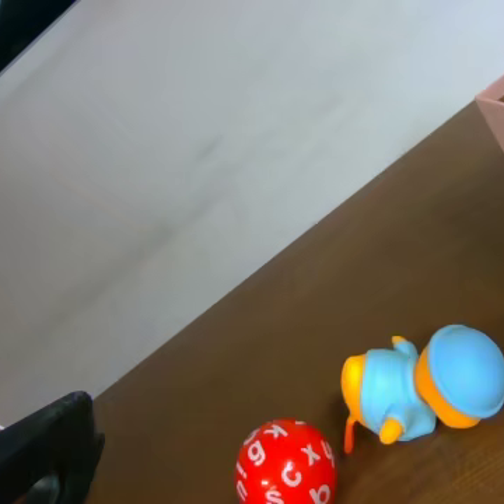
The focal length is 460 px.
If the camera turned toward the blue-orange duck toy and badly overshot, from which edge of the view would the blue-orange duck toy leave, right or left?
Left.
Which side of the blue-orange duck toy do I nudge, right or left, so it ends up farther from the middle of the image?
Left.
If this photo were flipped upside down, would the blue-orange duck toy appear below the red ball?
Yes.
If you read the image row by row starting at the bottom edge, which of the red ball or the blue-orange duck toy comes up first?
The red ball.
